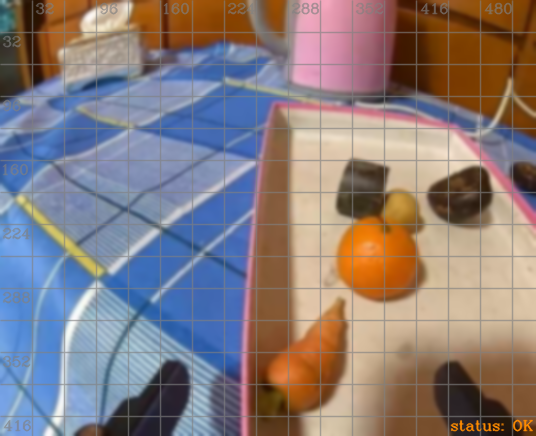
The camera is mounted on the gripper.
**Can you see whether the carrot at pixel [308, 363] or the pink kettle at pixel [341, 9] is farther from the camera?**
pink kettle

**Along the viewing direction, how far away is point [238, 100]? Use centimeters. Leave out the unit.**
40.2

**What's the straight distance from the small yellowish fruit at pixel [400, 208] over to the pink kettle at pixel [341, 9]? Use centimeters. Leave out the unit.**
28.5

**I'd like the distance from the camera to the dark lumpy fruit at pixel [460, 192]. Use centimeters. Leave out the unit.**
19.9

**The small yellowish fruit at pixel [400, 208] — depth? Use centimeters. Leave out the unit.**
18.9

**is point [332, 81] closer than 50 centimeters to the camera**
yes

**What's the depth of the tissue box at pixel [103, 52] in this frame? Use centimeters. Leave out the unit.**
51.9

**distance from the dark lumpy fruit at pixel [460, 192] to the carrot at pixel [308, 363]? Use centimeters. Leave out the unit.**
16.1

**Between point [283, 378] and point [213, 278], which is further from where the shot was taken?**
point [213, 278]

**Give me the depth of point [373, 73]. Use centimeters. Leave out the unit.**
38.9

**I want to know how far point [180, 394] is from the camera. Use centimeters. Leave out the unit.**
9.8

